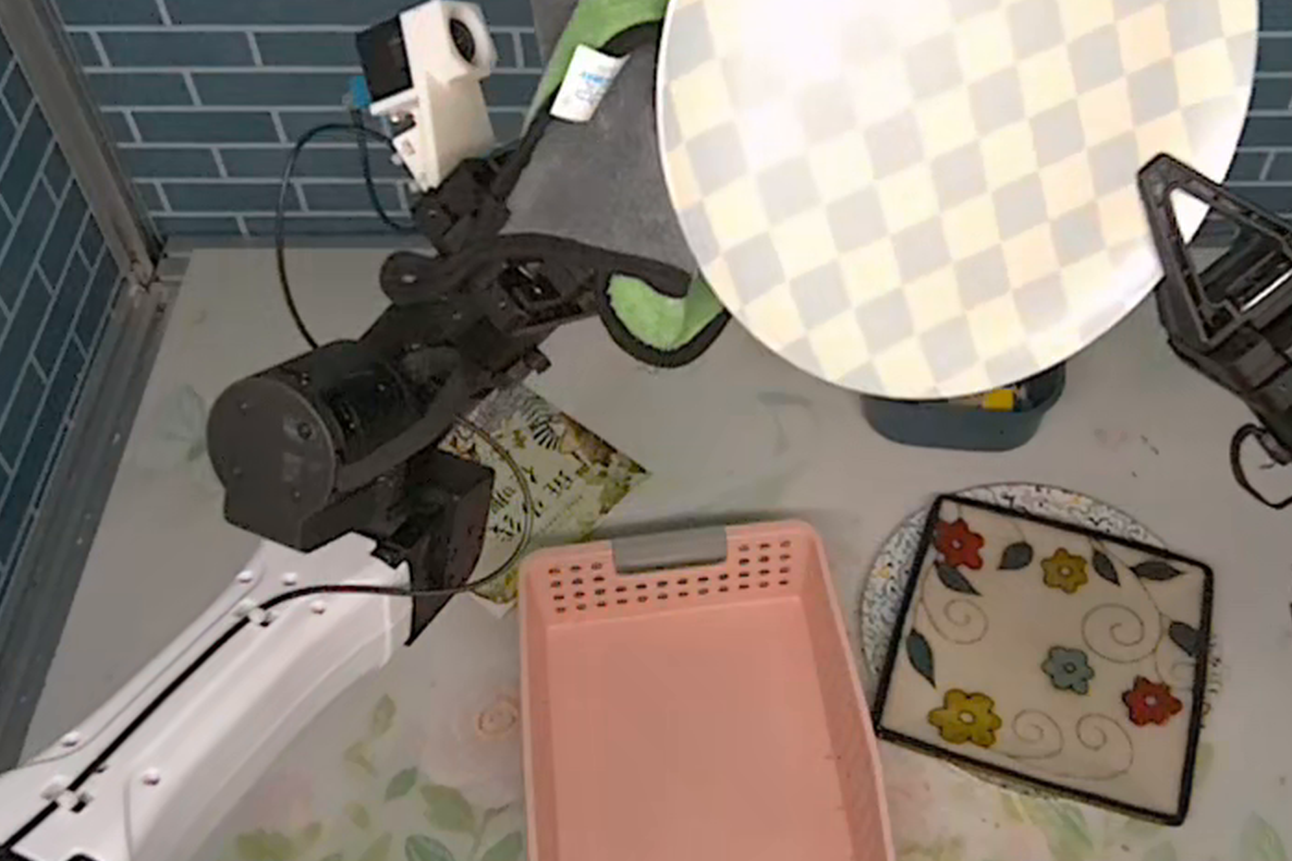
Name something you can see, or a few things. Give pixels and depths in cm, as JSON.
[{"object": "round colourful squiggle plate", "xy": [886, 586], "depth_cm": 100.1}, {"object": "square floral plate black rim", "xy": [1071, 660], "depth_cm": 95.7}]
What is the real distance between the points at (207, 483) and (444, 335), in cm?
61.3
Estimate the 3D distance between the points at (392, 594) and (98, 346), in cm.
78.3
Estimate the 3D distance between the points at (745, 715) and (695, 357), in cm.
46.1
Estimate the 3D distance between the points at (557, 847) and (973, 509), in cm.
39.2
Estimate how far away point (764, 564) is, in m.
0.964
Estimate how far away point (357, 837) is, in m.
0.887
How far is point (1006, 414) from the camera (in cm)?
108.0
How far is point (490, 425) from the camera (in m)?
1.098
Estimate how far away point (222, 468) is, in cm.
51.2
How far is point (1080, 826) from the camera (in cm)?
89.6
